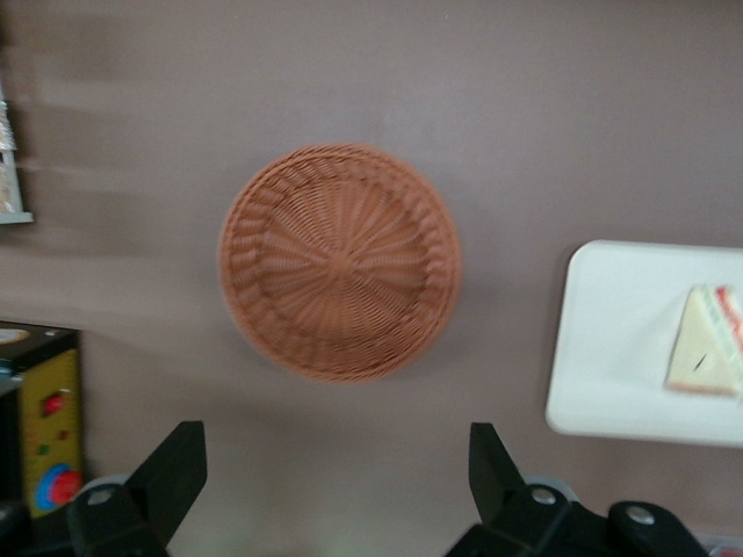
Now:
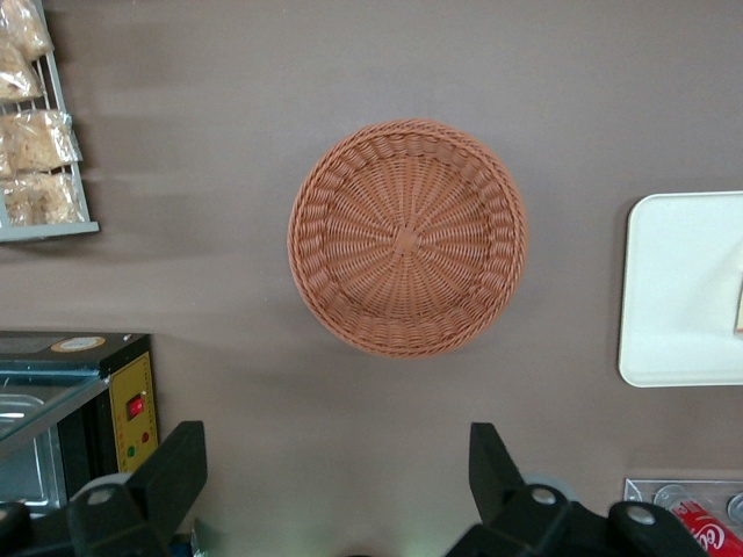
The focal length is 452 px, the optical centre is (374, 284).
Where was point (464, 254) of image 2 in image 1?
[399, 283]
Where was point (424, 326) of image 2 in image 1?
[352, 351]
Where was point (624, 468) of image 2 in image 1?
hidden
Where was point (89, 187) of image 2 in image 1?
[26, 176]
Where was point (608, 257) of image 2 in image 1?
[546, 299]
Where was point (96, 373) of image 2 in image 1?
[7, 370]
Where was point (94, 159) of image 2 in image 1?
[32, 148]
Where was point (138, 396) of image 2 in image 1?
[57, 394]
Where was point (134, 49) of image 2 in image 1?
[79, 39]
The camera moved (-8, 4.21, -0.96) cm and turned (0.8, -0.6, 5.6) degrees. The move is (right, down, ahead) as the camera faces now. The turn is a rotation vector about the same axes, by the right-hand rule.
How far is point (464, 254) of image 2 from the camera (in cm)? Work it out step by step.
Match in image 1: (399, 283)
Lens distortion: small
Corrected for the turn = (399, 283) rotated by (-0.8, 0.6, -5.6) degrees = (404, 287)
Shift in x = 404 - 464 = -60 px
Pixels from centre = 404 - 374 = 30 px
Depth = (focal length * move right - pixels from centre * move ahead) / shift = (452 * (-8) - 30 * (-0.96)) / (-60) = (-3616 - (-28.8)) / (-60) = -3587.2 / (-60) = 59.8 cm
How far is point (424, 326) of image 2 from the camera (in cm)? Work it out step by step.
Match in image 1: (352, 351)
Lens distortion: small
Corrected for the turn = (352, 351) rotated by (-0.8, 0.6, -5.6) degrees = (364, 359)
Shift in x = 364 - 424 = -60 px
Pixels from centre = 364 - 374 = -10 px
Depth = (focal length * move right - pixels from centre * move ahead) / shift = (452 * (-8) - (-10) * (-0.96)) / (-60) = (-3616 - 9.6) / (-60) = -3625.6 / (-60) = 60.4 cm
